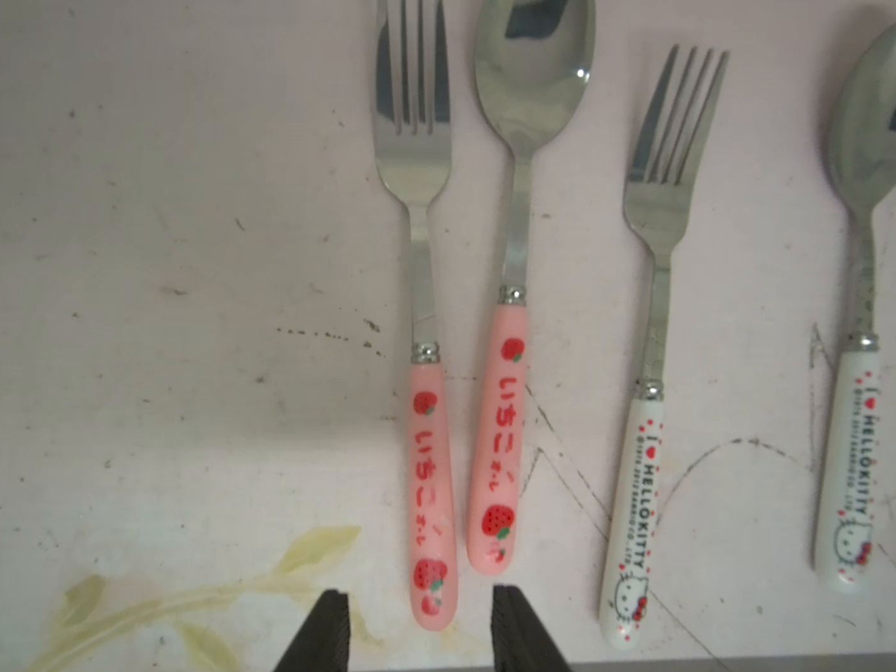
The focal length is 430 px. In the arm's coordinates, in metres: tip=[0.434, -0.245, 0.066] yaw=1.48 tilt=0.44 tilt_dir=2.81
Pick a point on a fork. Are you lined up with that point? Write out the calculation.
Fork: pixel (667, 154)
Spot straight below the gripper: (408, 536)
Offset right in the image ~ 0.086 m
Offset up in the image ~ 0.115 m
Image right, in the arm's axes = (cos(yaw), sin(yaw)) = (cos(1.48), sin(1.48)) = (0.091, 0.996)
Image up, in the arm's axes = (-sin(yaw), cos(yaw)) = (-0.996, 0.091)
Move = offset right * image right + offset up * image up = 0.086 * (0.091, 0.996) + 0.115 * (-0.996, 0.091) = (-0.107, 0.096) m
New position = tip + move = (0.434, -0.245) + (-0.107, 0.096) = (0.327, -0.149) m
Distance to move = sqrt((-0.107)**2 + 0.096**2) = 0.144 m
Lined up (within 0.02 m)? 0.144 >= 0.02, so no
